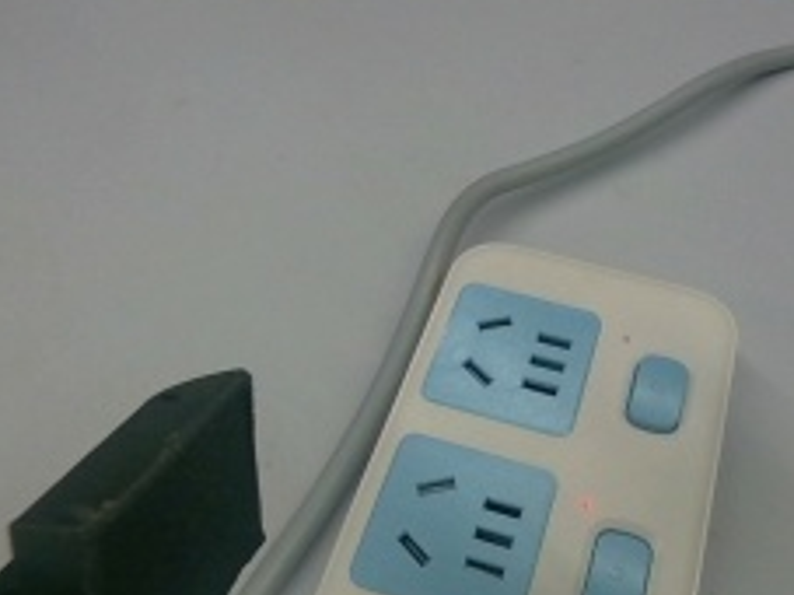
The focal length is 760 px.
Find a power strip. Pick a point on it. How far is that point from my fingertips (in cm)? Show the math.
Where the fingertips would meet: pixel (534, 411), depth: about 11.2 cm
Power strip: pixel (529, 526), depth: about 15.0 cm
Ahead = object depth - fingertip depth = 15.0 - 11.2 = 3.8 cm
Right of the fingertips: about 0.2 cm
Down from the fingertips: about 2.5 cm
Straight-line distance = sqrt(ahead^2 + right^2 + down^2) = sqrt(3.8^2 + 0.2^2 + 2.5^2) = 4.6 cm
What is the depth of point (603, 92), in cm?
25.8
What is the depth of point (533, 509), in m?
0.152
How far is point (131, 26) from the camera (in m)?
0.281
